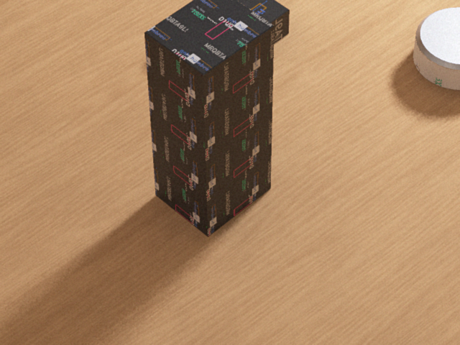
As the crow flies, the surface at (30,33) to the box near (210,109) is 1 ft.
Between the surface at (46,305) and the surface at (30,33), the one that comes first in depth is the surface at (46,305).
Looking through the camera, the box near (210,109) is about 4 ft away.
In this image, the depth of the surface at (30,162) is roughly 4 ft.
The surface at (182,328) appears at a camera distance of 4 ft.
The surface at (150,90) appears at a camera distance of 4 ft.
Measured from the camera, the surface at (141,278) is 4 ft away.
